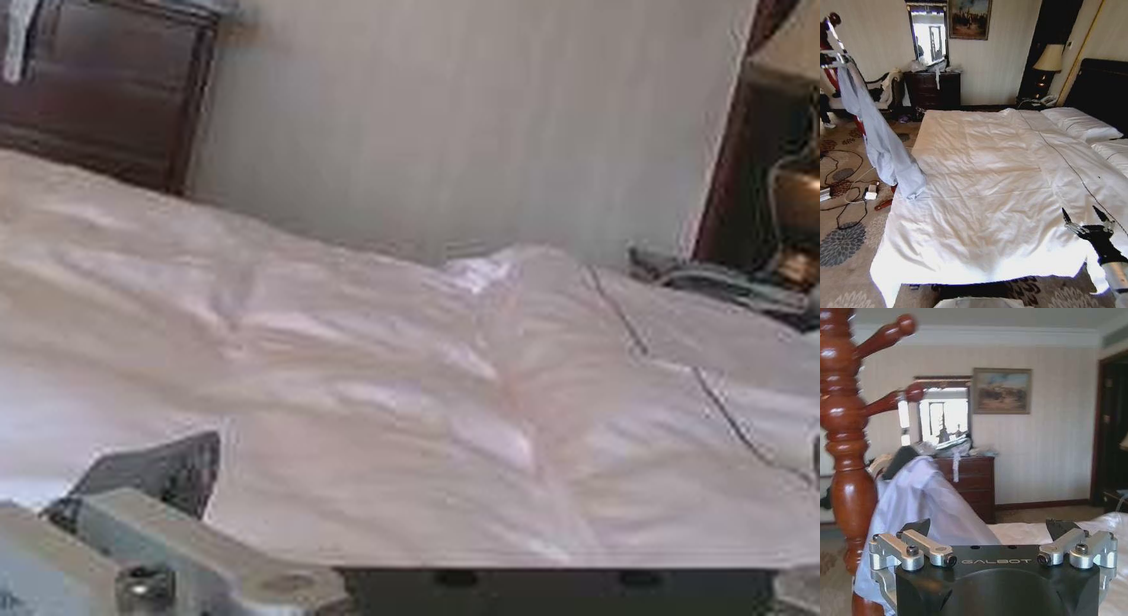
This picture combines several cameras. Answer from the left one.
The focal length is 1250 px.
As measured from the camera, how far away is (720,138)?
3.914 m

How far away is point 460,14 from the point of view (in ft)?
12.359

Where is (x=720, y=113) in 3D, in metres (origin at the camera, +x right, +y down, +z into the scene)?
(0.982, -0.619, 3.900)

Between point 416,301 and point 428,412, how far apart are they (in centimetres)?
56.6

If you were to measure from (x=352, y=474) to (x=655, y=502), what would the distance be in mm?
209

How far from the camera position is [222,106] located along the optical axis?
148.45 inches

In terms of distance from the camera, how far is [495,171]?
388.5cm

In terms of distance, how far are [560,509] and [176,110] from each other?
257.0 cm

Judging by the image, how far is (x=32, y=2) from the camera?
313.2cm

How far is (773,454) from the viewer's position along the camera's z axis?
3.311 feet

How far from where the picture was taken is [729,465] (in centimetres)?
94.7

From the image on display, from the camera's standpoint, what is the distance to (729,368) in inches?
53.63

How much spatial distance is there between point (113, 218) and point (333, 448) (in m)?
0.789

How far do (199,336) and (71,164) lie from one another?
7.354 feet

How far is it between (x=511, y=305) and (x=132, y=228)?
19.16 inches

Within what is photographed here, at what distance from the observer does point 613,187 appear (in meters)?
3.928

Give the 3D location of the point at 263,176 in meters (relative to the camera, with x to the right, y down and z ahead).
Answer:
(-0.448, -0.405, 3.830)

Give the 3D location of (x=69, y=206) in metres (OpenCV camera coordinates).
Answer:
(-0.438, -0.133, 1.616)
